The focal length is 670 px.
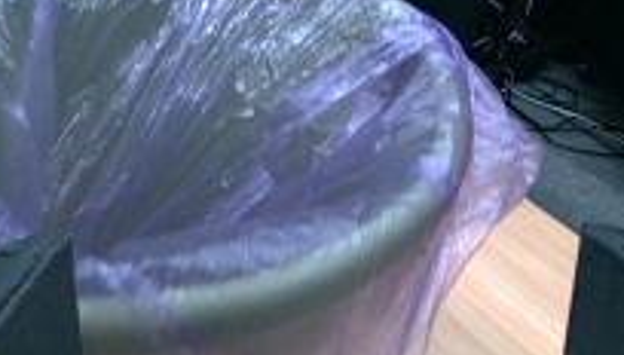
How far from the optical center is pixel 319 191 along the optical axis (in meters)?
0.207

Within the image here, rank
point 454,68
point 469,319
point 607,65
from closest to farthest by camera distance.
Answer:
1. point 454,68
2. point 469,319
3. point 607,65

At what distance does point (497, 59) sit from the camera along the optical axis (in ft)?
6.237

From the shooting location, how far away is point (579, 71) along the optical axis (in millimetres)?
2183

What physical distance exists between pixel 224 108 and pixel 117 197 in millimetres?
50

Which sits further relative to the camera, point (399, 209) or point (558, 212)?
point (558, 212)

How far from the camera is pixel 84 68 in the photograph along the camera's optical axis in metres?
0.233

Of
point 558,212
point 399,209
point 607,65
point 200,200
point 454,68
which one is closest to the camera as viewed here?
point 399,209

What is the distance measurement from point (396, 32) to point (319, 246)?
9.4 centimetres

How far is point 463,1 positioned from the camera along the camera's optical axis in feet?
5.391

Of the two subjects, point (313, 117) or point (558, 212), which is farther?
point (558, 212)

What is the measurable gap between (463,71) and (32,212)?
0.489 ft

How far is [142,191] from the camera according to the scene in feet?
0.762

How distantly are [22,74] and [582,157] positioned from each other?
1797 millimetres

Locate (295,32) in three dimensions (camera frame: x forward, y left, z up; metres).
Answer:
(0.223, 0.006, 0.048)

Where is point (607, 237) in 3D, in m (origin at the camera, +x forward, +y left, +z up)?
(0.090, -0.039, -0.008)

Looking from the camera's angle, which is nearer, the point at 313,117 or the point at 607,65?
the point at 313,117

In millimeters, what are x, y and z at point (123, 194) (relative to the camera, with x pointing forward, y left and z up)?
(232, 67, -6)

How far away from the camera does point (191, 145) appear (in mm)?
229

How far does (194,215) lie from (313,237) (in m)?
0.092

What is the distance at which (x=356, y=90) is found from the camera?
21.2 cm

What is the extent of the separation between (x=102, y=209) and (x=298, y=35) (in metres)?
0.091

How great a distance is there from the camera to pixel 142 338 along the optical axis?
11.6 centimetres
